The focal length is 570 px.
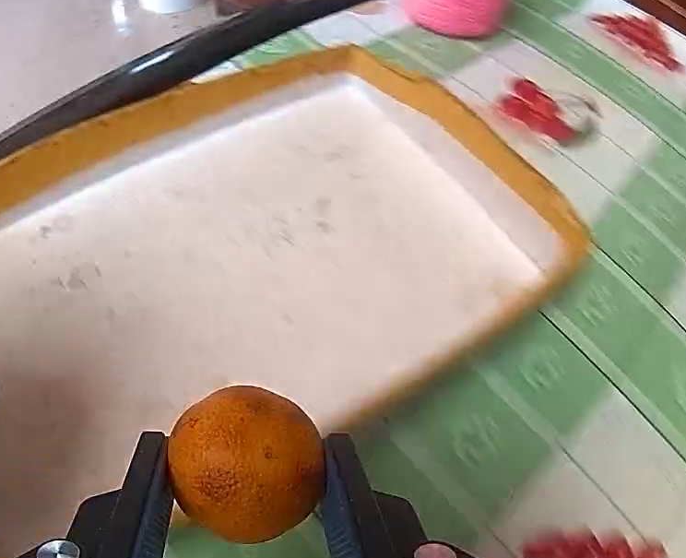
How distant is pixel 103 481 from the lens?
194 millimetres

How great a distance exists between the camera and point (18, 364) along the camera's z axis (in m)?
0.217

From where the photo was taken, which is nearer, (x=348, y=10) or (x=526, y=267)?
(x=526, y=267)

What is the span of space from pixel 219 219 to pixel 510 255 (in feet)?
0.473

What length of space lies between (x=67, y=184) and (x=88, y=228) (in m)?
0.028

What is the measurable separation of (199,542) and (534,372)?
0.517 ft

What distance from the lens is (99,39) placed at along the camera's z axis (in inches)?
64.89

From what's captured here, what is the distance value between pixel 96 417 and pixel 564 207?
0.719 feet

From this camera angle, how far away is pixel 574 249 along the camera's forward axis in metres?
0.229

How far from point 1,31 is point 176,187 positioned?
202.9 centimetres

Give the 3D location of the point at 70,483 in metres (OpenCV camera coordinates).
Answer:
(-0.103, 0.080, 0.191)

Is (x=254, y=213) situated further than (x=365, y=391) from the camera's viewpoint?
Yes

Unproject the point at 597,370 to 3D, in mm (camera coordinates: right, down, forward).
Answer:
(120, 41, 245)

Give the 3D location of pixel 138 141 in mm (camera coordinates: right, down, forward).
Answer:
(-106, -74, 279)

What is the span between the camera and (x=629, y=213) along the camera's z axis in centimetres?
30.5

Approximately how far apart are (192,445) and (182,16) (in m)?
1.947

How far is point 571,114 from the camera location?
1.153 feet

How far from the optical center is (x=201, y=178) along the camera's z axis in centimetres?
28.6

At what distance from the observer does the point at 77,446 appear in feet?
0.657

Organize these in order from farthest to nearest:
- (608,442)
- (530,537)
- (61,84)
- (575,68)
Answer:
(61,84)
(575,68)
(608,442)
(530,537)

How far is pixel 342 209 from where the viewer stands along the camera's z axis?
28.1 cm

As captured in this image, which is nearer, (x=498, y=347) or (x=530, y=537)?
(x=530, y=537)

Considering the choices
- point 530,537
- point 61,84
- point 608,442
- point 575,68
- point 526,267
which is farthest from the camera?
point 61,84
